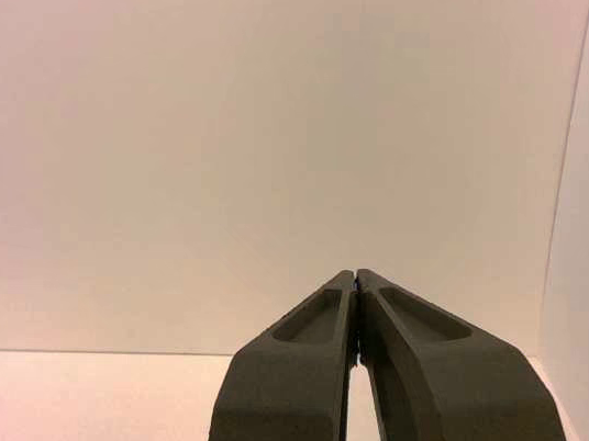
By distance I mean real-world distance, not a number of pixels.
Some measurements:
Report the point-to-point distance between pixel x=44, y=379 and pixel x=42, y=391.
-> 0.023 meters
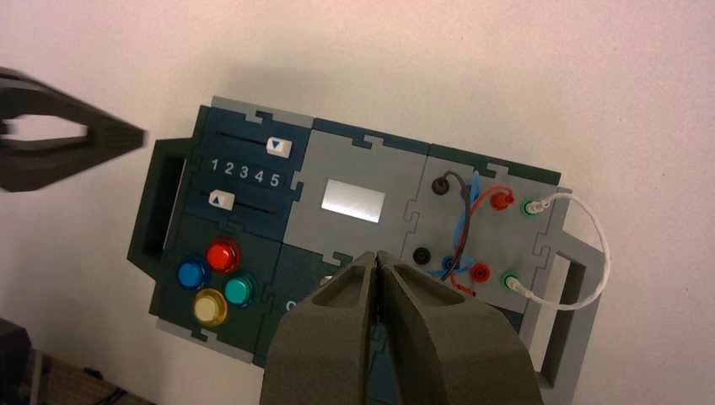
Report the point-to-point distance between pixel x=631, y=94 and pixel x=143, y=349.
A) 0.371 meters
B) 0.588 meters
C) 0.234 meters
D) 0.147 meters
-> B) 0.588 meters
